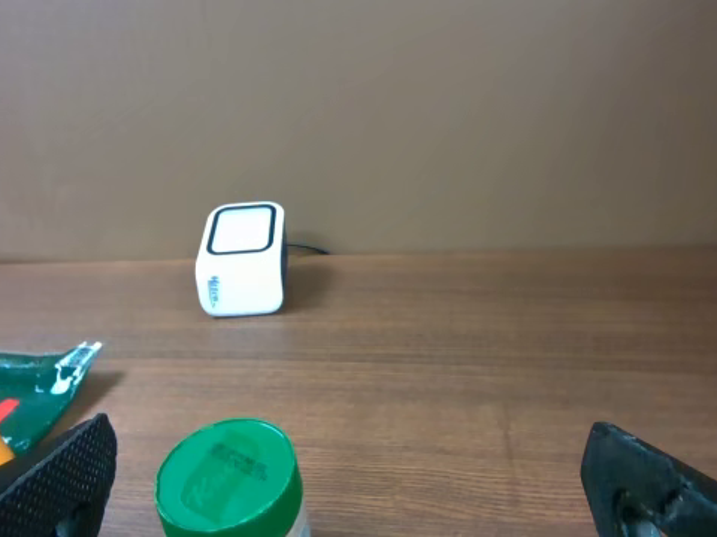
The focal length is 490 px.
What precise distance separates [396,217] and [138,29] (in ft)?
1.223

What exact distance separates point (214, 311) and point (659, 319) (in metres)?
0.440

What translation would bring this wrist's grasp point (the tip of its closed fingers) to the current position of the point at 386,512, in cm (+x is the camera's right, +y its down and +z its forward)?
(1.9, 11.2, 19.6)

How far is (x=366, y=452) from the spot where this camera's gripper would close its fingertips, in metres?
0.257

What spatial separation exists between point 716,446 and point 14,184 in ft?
2.652

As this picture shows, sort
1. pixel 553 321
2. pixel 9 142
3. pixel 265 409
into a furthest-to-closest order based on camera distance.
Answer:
pixel 9 142, pixel 553 321, pixel 265 409

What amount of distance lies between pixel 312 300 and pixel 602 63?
40.5 cm

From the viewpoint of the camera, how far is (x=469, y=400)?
376mm

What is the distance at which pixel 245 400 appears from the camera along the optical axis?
39.1 centimetres

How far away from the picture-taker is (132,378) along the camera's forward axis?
1.404ft

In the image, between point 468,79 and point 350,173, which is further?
point 350,173

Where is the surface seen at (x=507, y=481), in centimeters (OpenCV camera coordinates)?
(9.4, 13.4, 30.7)

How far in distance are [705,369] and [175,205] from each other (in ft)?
1.972

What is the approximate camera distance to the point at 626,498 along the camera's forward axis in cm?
8.2

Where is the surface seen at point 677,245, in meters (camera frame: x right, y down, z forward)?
(0.396, -0.029, 0.604)

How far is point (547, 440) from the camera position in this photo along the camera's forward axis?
0.334 metres

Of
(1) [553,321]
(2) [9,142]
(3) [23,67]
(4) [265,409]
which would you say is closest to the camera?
(4) [265,409]

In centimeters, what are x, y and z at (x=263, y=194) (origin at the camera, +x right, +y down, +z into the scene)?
(-12.2, -9.5, 62.1)

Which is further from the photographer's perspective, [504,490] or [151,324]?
[151,324]

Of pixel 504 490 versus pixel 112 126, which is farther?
pixel 112 126

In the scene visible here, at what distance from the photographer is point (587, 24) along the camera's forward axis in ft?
1.659

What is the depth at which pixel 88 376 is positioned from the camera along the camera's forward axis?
1.425 feet

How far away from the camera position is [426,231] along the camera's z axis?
0.624m

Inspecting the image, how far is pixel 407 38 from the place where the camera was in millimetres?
526

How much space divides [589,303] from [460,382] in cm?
18.9

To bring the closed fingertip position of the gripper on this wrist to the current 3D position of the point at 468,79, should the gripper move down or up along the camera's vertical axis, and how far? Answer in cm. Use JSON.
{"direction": "up", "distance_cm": 24.5}

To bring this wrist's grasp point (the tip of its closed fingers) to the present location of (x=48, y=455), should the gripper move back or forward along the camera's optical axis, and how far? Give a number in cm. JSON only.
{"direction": "back", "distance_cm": 2.1}
